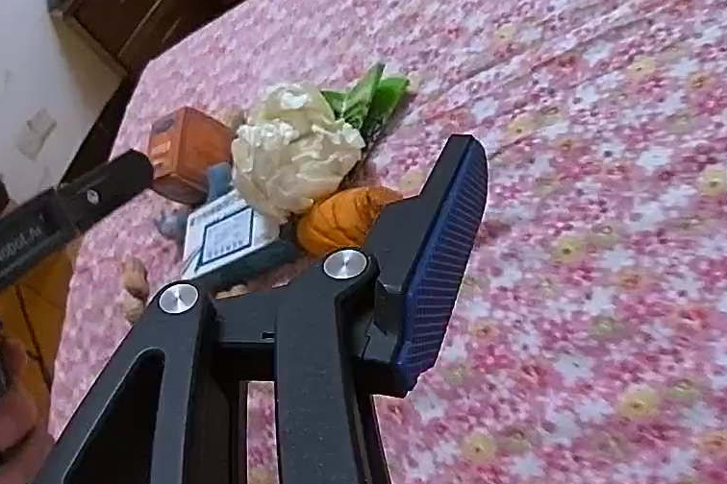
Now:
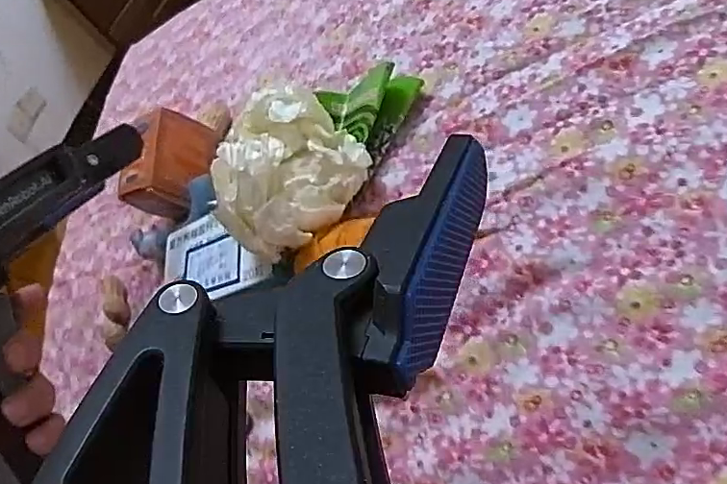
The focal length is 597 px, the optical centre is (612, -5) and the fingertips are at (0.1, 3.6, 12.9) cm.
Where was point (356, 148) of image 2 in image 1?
[352, 133]
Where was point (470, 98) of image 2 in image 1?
[447, 93]
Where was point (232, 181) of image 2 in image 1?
[249, 155]
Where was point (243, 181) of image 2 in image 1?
[259, 155]
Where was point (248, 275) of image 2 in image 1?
[258, 239]
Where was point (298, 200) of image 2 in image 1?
[303, 172]
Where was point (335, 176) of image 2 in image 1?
[333, 153]
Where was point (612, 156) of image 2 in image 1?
[554, 134]
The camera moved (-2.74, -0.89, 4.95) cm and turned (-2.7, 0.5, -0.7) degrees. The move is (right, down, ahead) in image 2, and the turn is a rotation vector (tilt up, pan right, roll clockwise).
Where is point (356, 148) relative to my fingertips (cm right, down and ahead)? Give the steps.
In image 1: (352, 133)
Lens distortion: large, but it has little effect on this depth
Without the rotation = (352, 133) rotated by (2.7, -0.5, 0.7) degrees = (347, 101)
Parallax in y = 101 − 148 = -47 px
Pixels from centre = 101 − (-5) = 106 px
Depth = (focal length × move down − pixels from centre × move ahead) / parallax = (597 × (-0.89) − 106 × 4.95) / (-47) = (-531.33 − 524.7) / (-47) = -1056.03 / (-47) = 22.5 cm
Right of the camera ≈ -10.7 cm
Down from the camera ≈ 6.3 cm
Offset = (right, down, depth) − fingertips = (-10.7, 6.3, 22.5) − (0.1, 3.6, 12.9) = (-10.8, 2.7, 9.6) cm
Between the fingers? no
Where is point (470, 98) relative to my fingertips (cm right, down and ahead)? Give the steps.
In image 1: (447, 93)
Lens distortion: small
Without the rotation = (447, 93) rotated by (2.7, -0.5, 0.7) degrees = (441, 62)
Parallax in y = 62 − 98 = -36 px
Pixels from centre = 62 − (-5) = 67 px
Depth = (focal length × move down − pixels from centre × move ahead) / parallax = (597 × (-0.89) − 67 × 4.95) / (-36) = (-531.33 − 331.65) / (-36) = -862.98 / (-36) = 24.0 cm
Right of the camera ≈ -5.9 cm
Down from the camera ≈ 4.3 cm
Offset = (right, down, depth) − fingertips = (-5.9, 4.3, 24.0) − (0.1, 3.6, 12.9) = (-6.0, 0.7, 11.1) cm
Between the fingers? no
